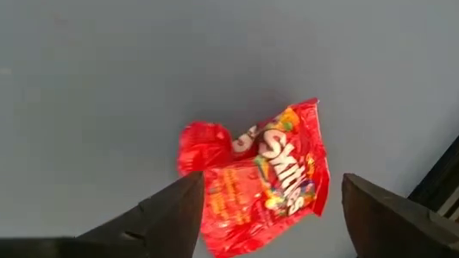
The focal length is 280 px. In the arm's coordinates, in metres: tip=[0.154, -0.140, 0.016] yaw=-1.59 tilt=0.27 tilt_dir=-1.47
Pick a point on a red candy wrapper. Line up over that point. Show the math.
Red candy wrapper: pixel (266, 168)
Where the gripper would land: (269, 172)
Gap right in the image ≈ -0.001 m
Gap up in the image ≈ 0.002 m
Image right, in the arm's axes = (cos(yaw), sin(yaw)) = (cos(-1.59), sin(-1.59)) = (-0.019, -1.000)
Image up, in the arm's axes = (-sin(yaw), cos(yaw)) = (1.000, -0.019)
Move = gap right × image right + gap up × image up = -0.001 × (-0.019, -1.000) + 0.002 × (1.000, -0.019) = (0.002, 0.001) m
New position = tip + move = (0.154, -0.140) + (0.002, 0.001) = (0.156, -0.139) m
Length of the move = √(0.002² + 0.001²) = 0.002 m
Already lined up (within 0.02 m)? 0.002 < 0.02, so yes
